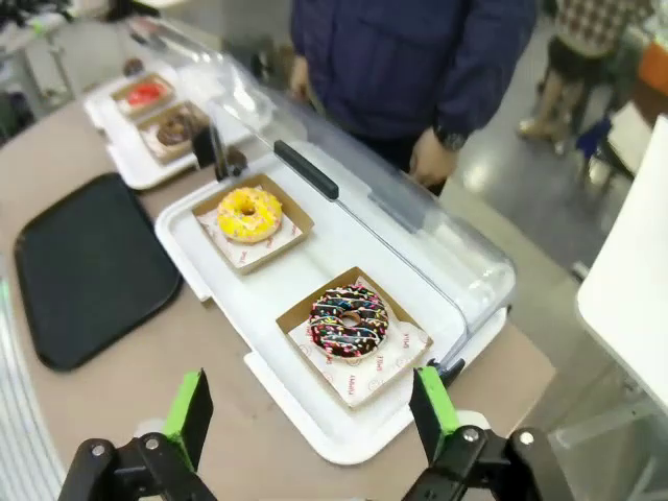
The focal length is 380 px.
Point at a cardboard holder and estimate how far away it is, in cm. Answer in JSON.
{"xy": [290, 208], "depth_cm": 54.9}
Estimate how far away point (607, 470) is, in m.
0.901
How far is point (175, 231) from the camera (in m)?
0.535
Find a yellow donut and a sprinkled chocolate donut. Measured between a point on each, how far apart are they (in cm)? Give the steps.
Yellow donut: at (248, 213), depth ≈ 54.7 cm
Sprinkled chocolate donut: at (353, 302), depth ≈ 43.9 cm
Offset across the image ≈ 19.0 cm
Depth offset = 54.7 − 43.9 = 10.8 cm
Distance = √(offset across the image² + depth offset²) = √(19.0² + 10.8²) = 21.9 cm
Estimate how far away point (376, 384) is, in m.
0.404
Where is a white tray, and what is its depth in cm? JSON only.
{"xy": [254, 300], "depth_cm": 48.2}
